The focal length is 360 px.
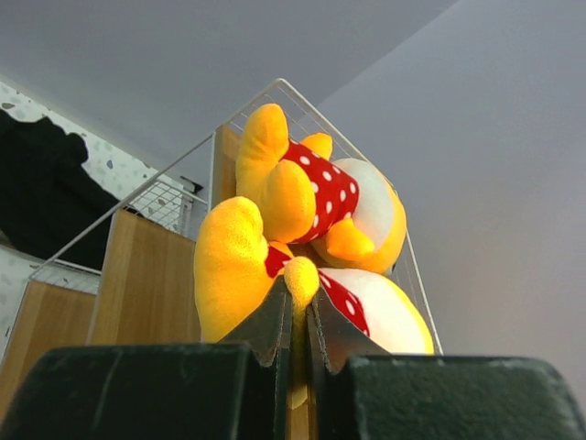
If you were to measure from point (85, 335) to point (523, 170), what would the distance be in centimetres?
62.3

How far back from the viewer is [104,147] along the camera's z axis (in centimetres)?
71.5

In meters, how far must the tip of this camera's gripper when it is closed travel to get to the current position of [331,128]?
0.21

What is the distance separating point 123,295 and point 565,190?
45.1cm

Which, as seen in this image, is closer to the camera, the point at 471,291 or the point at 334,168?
the point at 334,168

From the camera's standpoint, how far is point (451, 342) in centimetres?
3.3

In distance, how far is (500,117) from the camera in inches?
17.31

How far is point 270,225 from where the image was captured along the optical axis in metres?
0.23

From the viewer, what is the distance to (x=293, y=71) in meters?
0.67

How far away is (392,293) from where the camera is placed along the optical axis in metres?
0.22

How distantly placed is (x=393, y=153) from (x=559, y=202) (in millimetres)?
237

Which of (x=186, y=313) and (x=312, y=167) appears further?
(x=186, y=313)

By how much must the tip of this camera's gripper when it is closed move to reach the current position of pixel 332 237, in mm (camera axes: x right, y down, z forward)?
(26, -9, 125)

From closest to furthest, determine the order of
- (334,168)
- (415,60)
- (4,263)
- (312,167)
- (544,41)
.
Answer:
(312,167)
(334,168)
(544,41)
(4,263)
(415,60)

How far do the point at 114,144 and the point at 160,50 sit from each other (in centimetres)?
23.3

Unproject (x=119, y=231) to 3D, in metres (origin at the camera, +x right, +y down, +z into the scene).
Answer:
(-0.192, 0.006, 0.380)

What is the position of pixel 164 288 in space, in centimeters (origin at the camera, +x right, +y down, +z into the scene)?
(-14.8, 6.8, 39.2)

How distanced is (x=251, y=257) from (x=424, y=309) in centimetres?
24.4

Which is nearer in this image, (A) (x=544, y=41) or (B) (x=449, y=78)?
(A) (x=544, y=41)

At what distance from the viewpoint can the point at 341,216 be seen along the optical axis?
11.00 inches

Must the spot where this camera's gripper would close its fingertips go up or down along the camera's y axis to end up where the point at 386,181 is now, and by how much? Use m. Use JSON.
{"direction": "up", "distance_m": 0.057}

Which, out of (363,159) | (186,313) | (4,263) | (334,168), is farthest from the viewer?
(4,263)

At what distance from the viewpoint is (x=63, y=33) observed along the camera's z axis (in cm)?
57.2

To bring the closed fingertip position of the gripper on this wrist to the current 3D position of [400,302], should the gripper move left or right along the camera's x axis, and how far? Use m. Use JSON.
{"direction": "right", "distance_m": 0.063}

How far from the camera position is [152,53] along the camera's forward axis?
2.013ft

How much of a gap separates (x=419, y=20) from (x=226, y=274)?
0.63 metres

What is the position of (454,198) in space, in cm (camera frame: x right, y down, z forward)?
(19.0, -3.3, 44.1)
